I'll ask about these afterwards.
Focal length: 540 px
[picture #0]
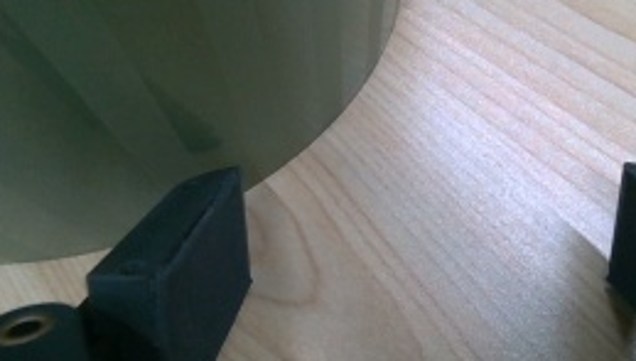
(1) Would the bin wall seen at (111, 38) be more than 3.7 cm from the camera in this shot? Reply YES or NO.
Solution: YES
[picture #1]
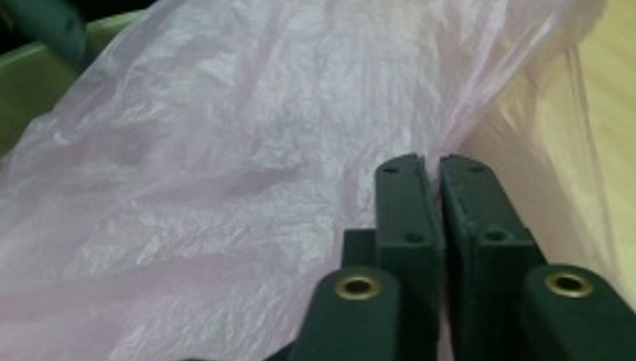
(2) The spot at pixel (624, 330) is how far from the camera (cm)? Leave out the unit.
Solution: 5.7
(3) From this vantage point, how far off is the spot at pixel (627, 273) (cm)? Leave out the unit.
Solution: 30.5
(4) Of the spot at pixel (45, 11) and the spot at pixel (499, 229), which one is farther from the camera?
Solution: spot at pixel (45, 11)
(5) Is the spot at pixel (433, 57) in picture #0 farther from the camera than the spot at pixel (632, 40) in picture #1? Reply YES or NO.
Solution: NO
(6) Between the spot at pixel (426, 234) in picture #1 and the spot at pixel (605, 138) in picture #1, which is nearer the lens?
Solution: spot at pixel (426, 234) in picture #1
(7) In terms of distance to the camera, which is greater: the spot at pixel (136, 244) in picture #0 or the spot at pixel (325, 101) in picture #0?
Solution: spot at pixel (325, 101) in picture #0
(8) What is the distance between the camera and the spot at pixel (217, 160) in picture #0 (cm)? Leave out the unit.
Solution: 9.1
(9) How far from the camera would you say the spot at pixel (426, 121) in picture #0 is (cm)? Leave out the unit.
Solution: 11.9
